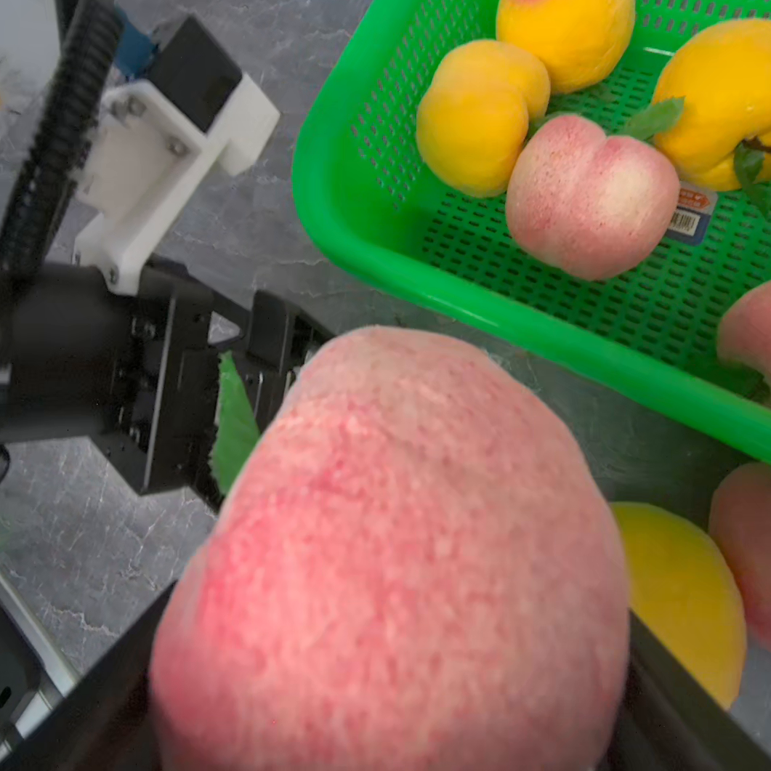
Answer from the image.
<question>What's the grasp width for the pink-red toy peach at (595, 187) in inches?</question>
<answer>3.0</answer>
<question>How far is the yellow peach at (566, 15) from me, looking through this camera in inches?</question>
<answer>10.6</answer>
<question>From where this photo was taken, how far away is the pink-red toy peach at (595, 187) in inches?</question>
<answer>8.9</answer>
